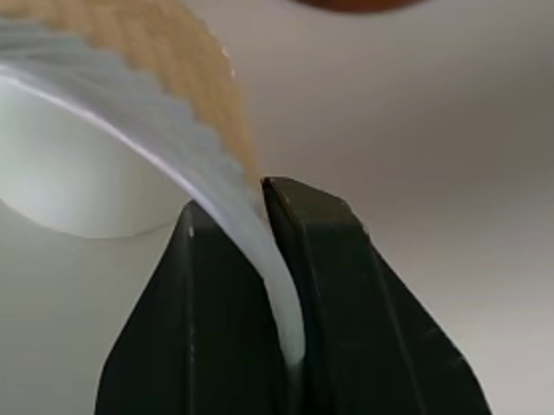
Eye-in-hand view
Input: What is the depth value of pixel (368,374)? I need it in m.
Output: 0.064 m.
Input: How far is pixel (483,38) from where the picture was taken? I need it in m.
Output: 0.266 m.
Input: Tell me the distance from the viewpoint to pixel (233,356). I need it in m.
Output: 0.064 m.
